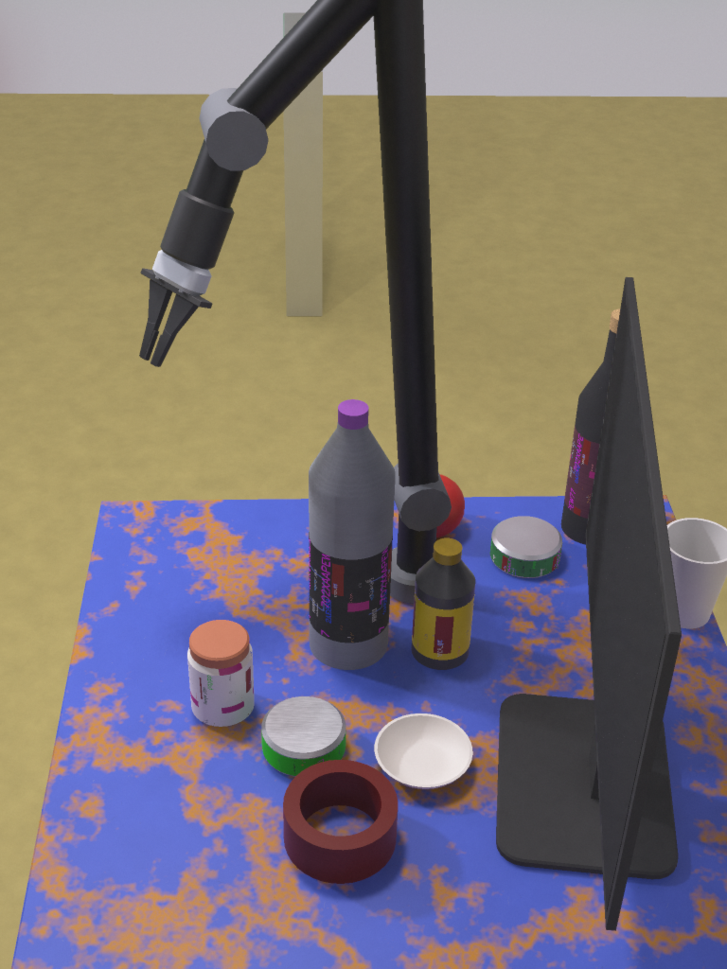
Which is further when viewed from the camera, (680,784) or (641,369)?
(680,784)

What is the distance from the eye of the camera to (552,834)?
123.2 centimetres

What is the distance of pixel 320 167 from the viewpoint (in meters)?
3.728

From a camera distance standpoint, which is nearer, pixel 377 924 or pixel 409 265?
pixel 377 924

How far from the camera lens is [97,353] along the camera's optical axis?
380.2cm

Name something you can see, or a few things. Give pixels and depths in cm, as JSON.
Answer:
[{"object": "can", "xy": [525, 547], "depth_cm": 154.4}, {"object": "cup", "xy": [694, 574], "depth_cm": 142.8}]

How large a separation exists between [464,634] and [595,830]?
10.31 inches

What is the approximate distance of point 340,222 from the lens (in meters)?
4.570

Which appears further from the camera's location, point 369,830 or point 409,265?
point 409,265

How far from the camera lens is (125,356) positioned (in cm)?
379.3

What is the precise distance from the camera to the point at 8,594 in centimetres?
292.8

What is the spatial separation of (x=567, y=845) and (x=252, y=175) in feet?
13.169

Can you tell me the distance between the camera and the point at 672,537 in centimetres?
148.1

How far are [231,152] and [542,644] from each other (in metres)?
0.636

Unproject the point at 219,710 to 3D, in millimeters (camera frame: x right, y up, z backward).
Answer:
(-147, -230, -1325)

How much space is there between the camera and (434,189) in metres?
4.823

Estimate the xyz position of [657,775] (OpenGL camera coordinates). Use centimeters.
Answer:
(29.2, -28.9, -129.3)

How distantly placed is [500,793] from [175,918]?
33.2cm
